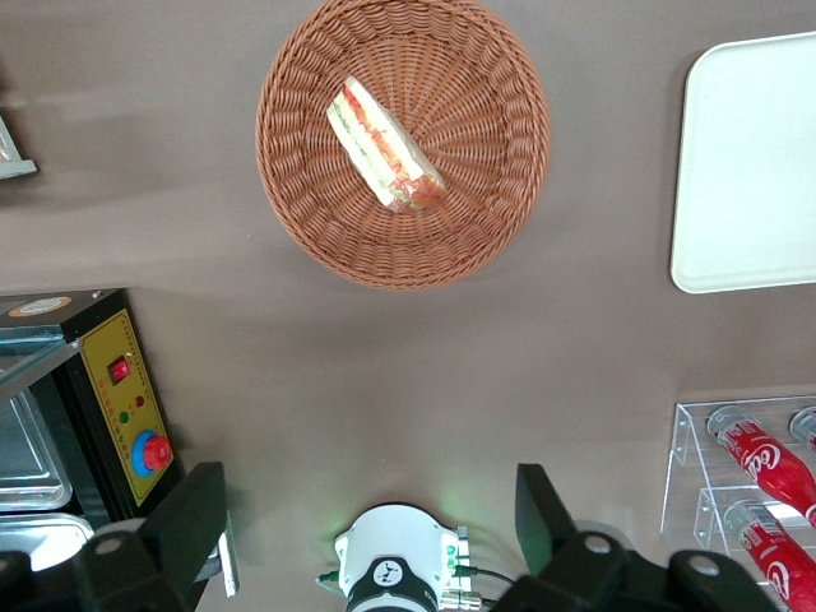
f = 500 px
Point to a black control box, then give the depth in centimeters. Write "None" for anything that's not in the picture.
(x=121, y=395), 59.1 cm
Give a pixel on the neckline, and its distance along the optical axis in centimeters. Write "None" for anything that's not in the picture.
None
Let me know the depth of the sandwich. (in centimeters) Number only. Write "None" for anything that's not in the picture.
44.7
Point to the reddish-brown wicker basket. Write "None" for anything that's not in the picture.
(x=496, y=191)
